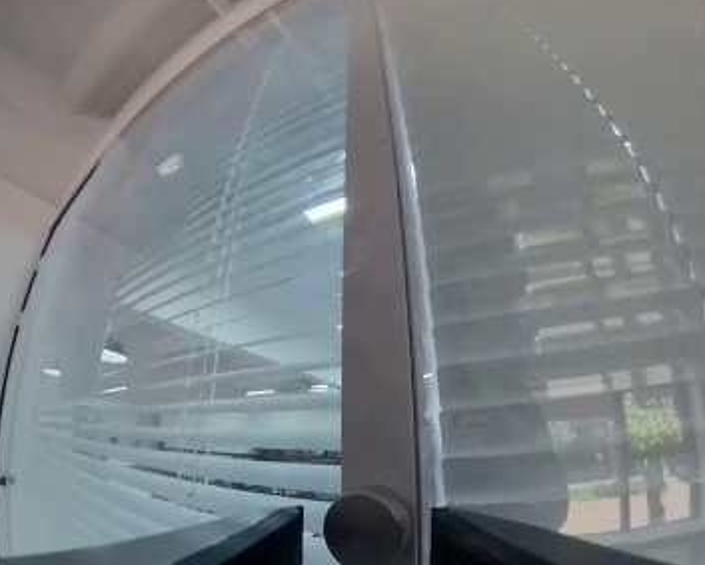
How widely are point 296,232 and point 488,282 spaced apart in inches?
6.21

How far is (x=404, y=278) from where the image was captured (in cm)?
14.3

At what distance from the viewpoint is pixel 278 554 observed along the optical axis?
0.063 meters

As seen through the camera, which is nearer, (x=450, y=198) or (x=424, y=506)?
(x=424, y=506)

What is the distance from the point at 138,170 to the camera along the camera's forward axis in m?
0.627

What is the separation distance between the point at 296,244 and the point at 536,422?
20.7 cm

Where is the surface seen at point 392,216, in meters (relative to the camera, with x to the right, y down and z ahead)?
(0.021, -0.036, 0.167)

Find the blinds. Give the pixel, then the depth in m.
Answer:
(614, 322), 0.122 m

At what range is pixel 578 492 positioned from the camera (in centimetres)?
9.4

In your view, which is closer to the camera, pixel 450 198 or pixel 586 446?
pixel 586 446

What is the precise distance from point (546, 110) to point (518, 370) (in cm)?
19.9

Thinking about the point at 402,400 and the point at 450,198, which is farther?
the point at 450,198

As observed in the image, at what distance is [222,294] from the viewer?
0.266 meters

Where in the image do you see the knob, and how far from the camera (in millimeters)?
[368, 528], 88 millimeters

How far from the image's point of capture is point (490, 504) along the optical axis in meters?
0.108

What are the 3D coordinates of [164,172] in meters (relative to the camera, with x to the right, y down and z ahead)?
(-0.331, -0.210, 0.508)

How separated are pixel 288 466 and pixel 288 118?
0.367m

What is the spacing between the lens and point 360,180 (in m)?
0.193

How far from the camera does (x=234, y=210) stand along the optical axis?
0.320m
